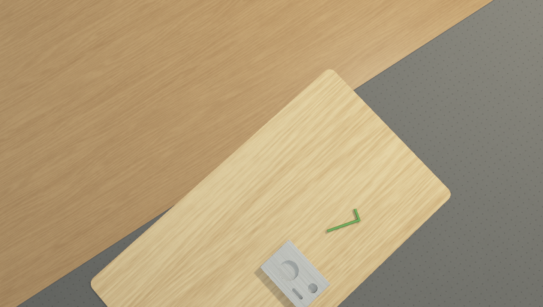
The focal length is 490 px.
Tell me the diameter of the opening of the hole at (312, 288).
around 14 mm

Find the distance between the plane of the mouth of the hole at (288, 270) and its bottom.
around 6 mm

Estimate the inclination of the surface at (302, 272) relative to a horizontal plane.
around 0 deg

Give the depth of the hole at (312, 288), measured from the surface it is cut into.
around 9 mm

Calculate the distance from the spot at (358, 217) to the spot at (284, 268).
around 133 mm

